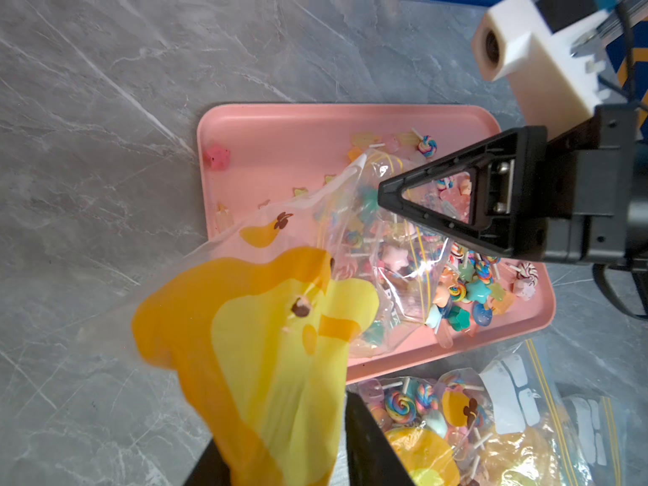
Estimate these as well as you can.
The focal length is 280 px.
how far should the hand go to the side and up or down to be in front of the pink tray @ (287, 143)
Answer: 13 mm left and 45 mm up.
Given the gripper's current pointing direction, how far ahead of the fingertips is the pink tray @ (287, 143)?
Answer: 257 mm in the pointing direction.
